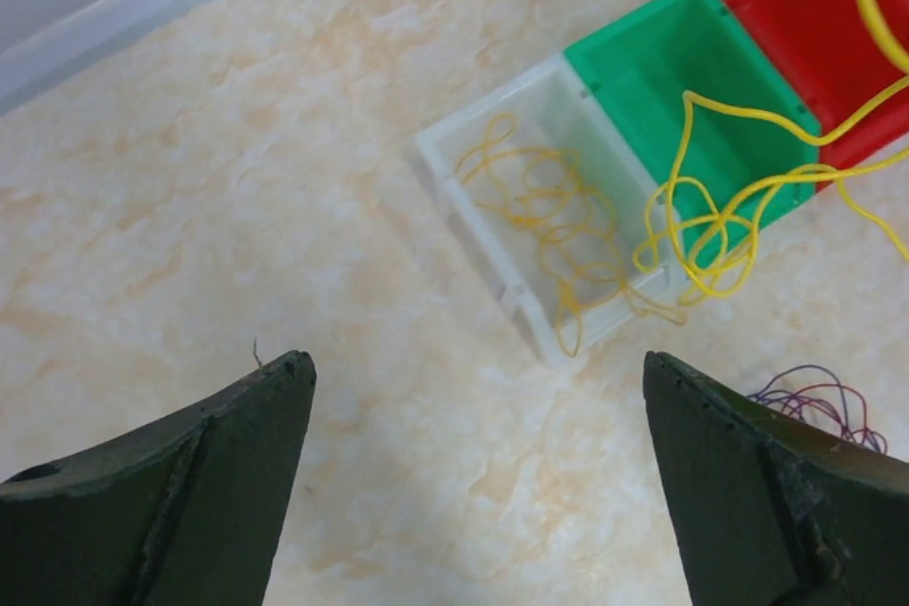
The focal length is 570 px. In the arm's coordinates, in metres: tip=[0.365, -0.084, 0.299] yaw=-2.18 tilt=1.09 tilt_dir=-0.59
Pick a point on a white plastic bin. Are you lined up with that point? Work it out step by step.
White plastic bin: pixel (546, 98)
Spot straight below the gripper: (483, 399)
Error right in the image ~ 0.045 m
Error up in the image ~ 0.212 m
Image right, in the arm's axes = (cos(yaw), sin(yaw)) = (cos(-2.18), sin(-2.18)) = (-0.572, -0.820)
Image up, in the arm's axes = (-sin(yaw), cos(yaw)) = (0.820, -0.572)
Move = error right * image right + error up * image up = 0.045 * (-0.572, -0.820) + 0.212 * (0.820, -0.572) = (0.148, -0.158) m
New position = tip + move = (0.365, -0.084) + (0.148, -0.158) = (0.513, -0.242) m
Distance to move = sqrt(0.148**2 + (-0.158)**2) = 0.216 m
Lined up (within 0.02 m)? 0.216 >= 0.02, so no
